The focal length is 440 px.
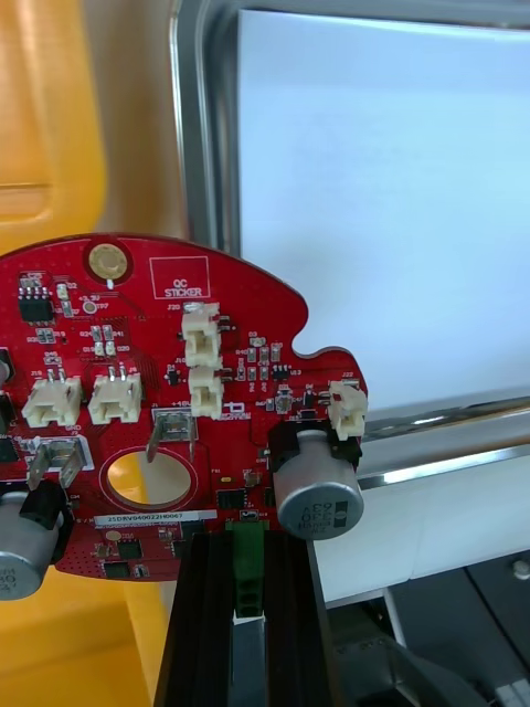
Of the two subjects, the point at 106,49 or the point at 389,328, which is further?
the point at 389,328

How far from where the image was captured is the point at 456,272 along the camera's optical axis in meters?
0.248

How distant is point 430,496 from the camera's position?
1.070 ft

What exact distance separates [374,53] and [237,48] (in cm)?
6.3

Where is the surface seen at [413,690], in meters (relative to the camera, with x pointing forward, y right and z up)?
(0.518, 0.192, -0.420)

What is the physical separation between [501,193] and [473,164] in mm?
27

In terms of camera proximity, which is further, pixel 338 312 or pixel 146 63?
pixel 338 312

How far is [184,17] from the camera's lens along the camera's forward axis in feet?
0.485

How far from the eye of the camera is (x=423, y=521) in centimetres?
33.7

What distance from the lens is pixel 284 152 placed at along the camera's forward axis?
0.200 meters

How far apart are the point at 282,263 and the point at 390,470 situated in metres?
0.145

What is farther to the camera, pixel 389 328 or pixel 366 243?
pixel 389 328

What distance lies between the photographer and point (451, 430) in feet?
0.924

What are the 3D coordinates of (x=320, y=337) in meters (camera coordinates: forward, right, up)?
(0.244, 0.037, 0.003)

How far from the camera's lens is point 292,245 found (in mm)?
218

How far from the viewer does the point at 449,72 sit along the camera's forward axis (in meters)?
0.203

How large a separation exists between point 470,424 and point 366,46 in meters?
0.228
